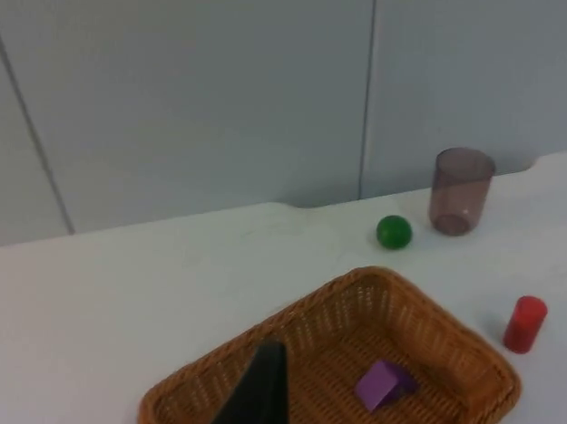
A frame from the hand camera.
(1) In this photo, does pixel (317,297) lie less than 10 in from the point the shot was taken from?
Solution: No
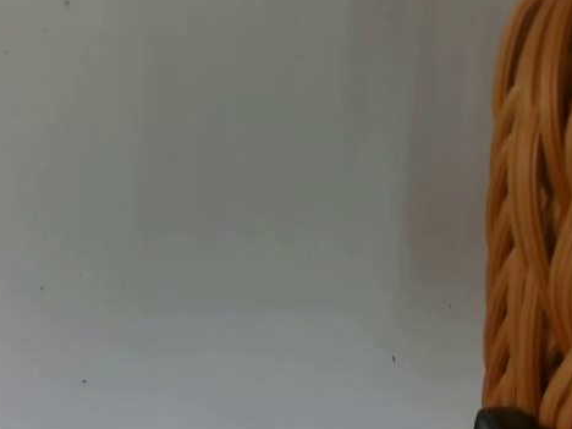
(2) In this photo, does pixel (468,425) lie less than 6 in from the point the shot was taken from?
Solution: No
